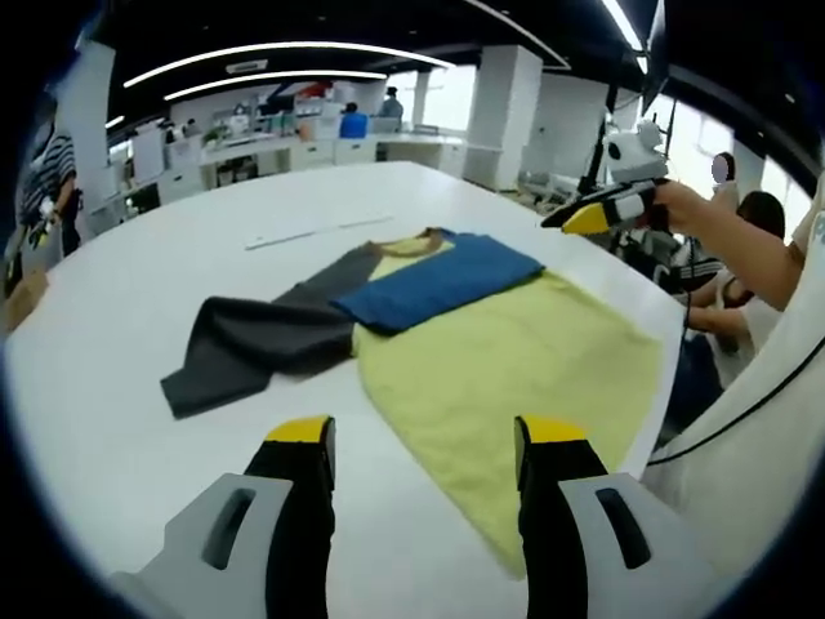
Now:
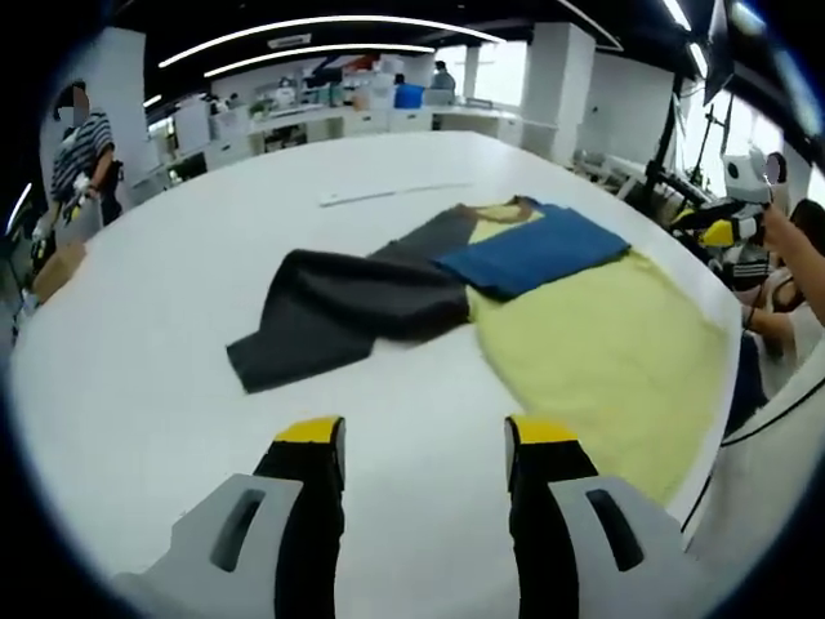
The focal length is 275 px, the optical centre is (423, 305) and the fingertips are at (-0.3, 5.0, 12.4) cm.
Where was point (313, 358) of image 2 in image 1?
[222, 391]
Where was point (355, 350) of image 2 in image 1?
[254, 384]
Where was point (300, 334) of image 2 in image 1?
[214, 370]
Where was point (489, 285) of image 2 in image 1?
[374, 322]
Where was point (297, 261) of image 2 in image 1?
[212, 306]
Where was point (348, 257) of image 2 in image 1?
[255, 302]
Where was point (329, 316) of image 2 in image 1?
[236, 355]
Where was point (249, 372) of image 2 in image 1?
[178, 401]
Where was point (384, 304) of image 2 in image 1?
[279, 345]
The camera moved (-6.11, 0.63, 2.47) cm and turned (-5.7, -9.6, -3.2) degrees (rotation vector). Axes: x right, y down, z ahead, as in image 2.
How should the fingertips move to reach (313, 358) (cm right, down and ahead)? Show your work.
Match in image 1: (222, 391)
Lens distortion: too large to triangulate
Estimated depth ≈ 18.5 cm
Right of the camera ≈ -8.0 cm
Down from the camera ≈ 3.9 cm
Offset = (right, down, depth) - fingertips = (-8.0, 3.9, 18.5) - (-0.3, 5.0, 12.4) = (-7.7, -1.1, 6.1) cm
Is that point where the fingertips would close? no
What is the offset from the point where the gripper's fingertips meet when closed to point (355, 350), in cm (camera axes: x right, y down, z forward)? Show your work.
Match in image 1: (254, 384)
Lens distortion: too large to triangulate
Estimated depth ≈ 19.7 cm
Right of the camera ≈ -5.1 cm
Down from the camera ≈ 3.3 cm
Offset = (right, down, depth) - fingertips = (-5.1, 3.3, 19.7) - (-0.3, 5.0, 12.4) = (-4.8, -1.7, 7.3) cm
Is that point where the fingertips would close? no
